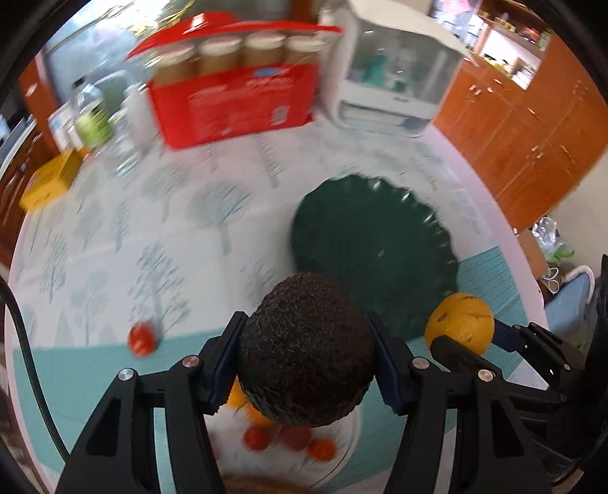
(1) Can you see whether point (250, 188) or point (232, 341) is farther from the camera?
Solution: The farther one is point (250, 188).
(2) What depth would a depth sensor at the camera report for point (256, 236)? Report lengths in meters.
Solution: It's 0.296 meters away.
(3) Camera distance of point (440, 152)? Report lengths in meters.
Solution: It's 0.461 meters away.
(4) At what distance from the camera does point (178, 266) appear? Report lengths in meters.
Solution: Roughly 0.263 meters.
(5) Can you tell how far point (385, 428) is from the camera? Report lengths in meters.
Solution: About 0.209 meters from the camera.
(6) Please determine how far apart point (256, 236) and point (250, 188) are. Report lengths in meters.
Solution: I get 0.083 meters.
(7) Need depth of point (124, 196) from the camera. Report lengths in meters.
Solution: Its depth is about 0.297 meters.
(8) Please give distance of point (124, 196) from point (178, 266). Report lengths in meters.
Solution: Estimated: 0.185 meters.
